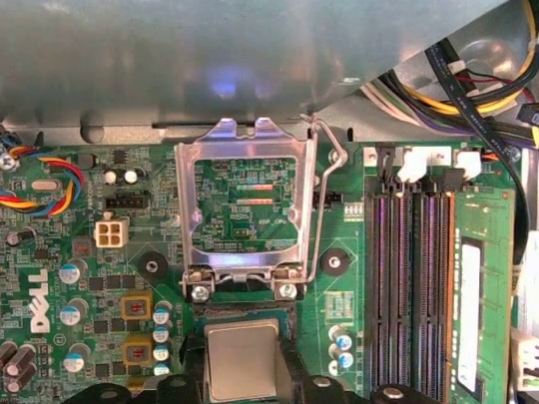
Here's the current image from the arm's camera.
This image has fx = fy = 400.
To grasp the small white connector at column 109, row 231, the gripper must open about 0.012 metres.
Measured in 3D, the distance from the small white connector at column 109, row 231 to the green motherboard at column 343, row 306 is 0.102 metres.
